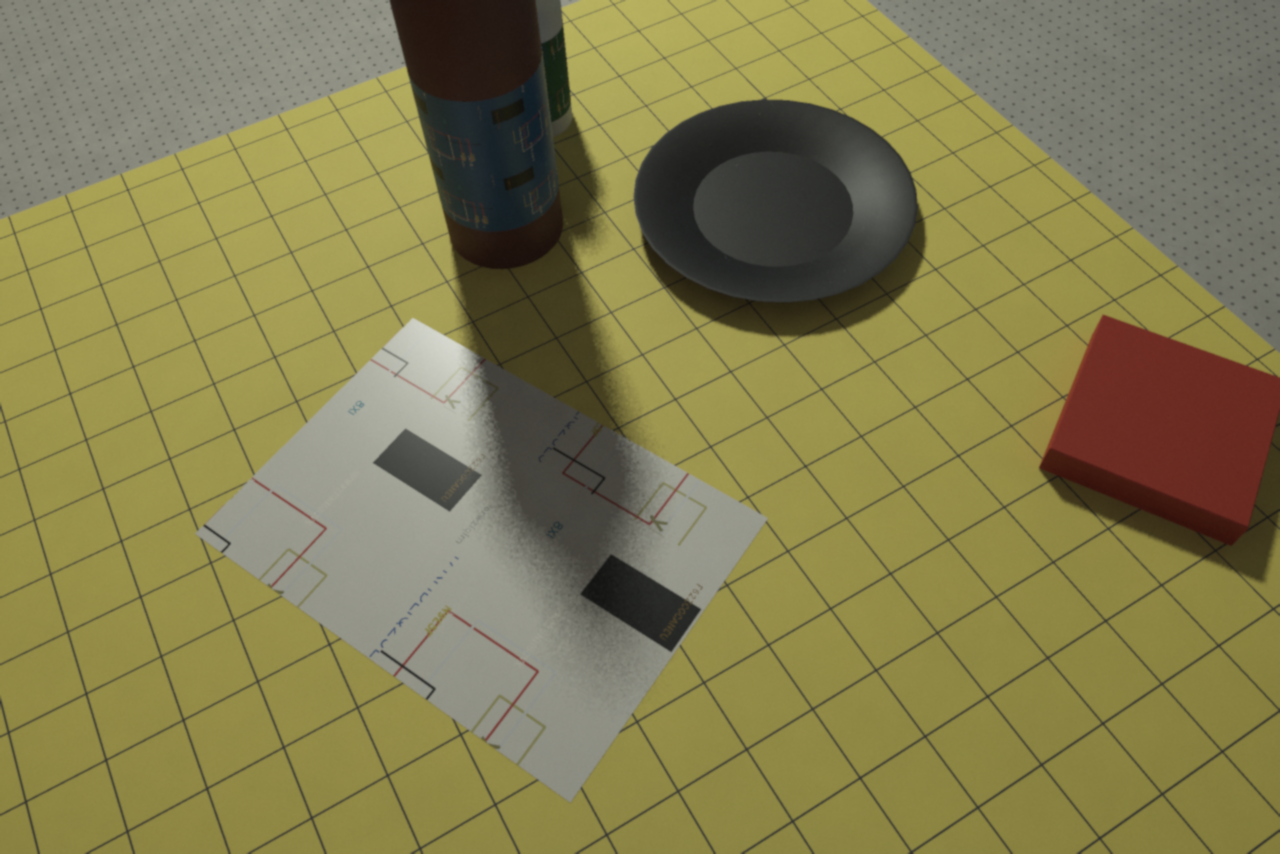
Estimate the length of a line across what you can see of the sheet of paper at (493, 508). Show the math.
Actual size ≈ 20.8 cm
Edge pixels: (383, 667), (566, 405)
Size in pixels = sqrt((566 - 383)^2 + (667 - 405)^2) = 320 px
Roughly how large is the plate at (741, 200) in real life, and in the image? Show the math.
Actual size ≈ 21.1 cm
Edge pixels: (634, 200), (916, 200)
Size in pixels = 916 - 634 = 282 px
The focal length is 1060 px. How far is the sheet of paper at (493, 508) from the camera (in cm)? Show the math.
Distance from the camera = focal length * actual size / size in pixels = 1060 * 20.8 / 320 = 68.9 cm
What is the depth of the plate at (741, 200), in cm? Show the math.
Distance from the camera = focal length * actual size / size in pixels = 1060 * 21.1 / 282 = 79.3 cm
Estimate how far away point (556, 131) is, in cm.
86.7
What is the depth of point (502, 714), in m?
0.606
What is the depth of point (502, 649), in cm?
62.7
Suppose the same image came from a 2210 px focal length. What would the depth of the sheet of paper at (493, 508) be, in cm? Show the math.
Distance from the camera = focal length * actual size / size in pixels = 2210 * 20.8 / 320 = 143.7 cm
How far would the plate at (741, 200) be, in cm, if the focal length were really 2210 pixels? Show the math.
Distance from the camera = focal length * actual size / size in pixels = 2210 * 21.1 / 282 = 165.4 cm
